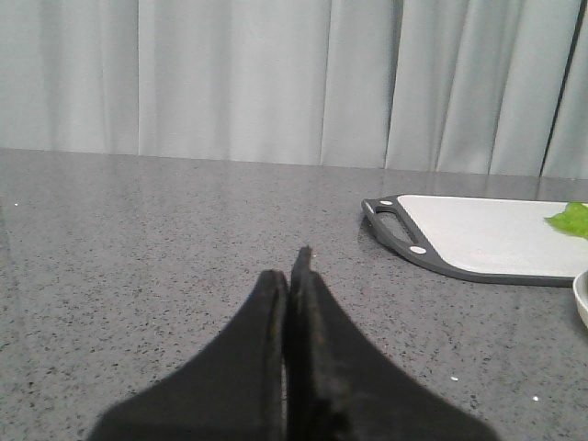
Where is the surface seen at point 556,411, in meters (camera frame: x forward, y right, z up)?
(0.244, 0.141, -0.114)

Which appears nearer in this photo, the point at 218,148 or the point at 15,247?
the point at 15,247

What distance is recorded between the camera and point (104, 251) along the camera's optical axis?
0.408 m

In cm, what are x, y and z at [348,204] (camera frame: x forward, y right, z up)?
(58.3, 7.0, -0.6)

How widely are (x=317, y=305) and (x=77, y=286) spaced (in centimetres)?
30.2

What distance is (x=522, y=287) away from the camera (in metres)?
0.386

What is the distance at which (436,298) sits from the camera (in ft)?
1.173

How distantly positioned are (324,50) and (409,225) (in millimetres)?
375

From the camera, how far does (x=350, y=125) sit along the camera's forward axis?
2.574 feet

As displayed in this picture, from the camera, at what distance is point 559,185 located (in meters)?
0.759

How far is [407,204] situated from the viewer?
57.8 cm

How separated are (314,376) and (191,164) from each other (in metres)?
0.699

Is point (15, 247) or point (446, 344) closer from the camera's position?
point (446, 344)

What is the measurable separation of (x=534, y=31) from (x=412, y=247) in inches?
20.55

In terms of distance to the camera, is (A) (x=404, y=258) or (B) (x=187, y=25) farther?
(B) (x=187, y=25)

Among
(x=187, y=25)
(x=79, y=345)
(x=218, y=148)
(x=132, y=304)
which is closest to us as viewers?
(x=79, y=345)

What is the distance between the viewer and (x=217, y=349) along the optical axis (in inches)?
3.12

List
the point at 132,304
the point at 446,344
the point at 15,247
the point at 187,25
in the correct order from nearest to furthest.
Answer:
the point at 446,344 → the point at 132,304 → the point at 15,247 → the point at 187,25

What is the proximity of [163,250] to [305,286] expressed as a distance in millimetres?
327

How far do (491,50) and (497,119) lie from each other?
12.0 centimetres

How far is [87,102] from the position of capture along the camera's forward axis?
0.758m

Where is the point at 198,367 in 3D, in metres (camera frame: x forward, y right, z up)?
(0.072, -0.015, -0.027)

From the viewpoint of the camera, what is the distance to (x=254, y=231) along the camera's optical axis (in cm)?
47.5
